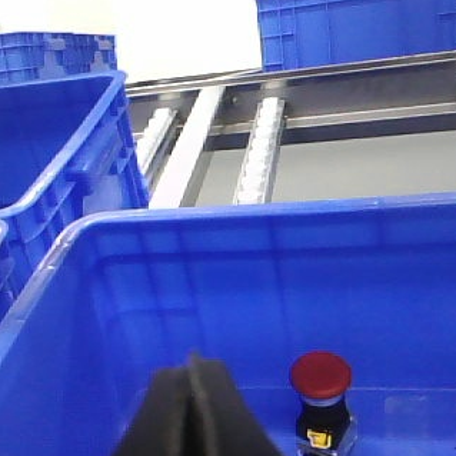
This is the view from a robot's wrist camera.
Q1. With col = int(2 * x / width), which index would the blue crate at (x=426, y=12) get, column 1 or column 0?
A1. column 1

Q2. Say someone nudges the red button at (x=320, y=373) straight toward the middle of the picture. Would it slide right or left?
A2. left

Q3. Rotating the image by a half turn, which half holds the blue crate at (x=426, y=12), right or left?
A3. left

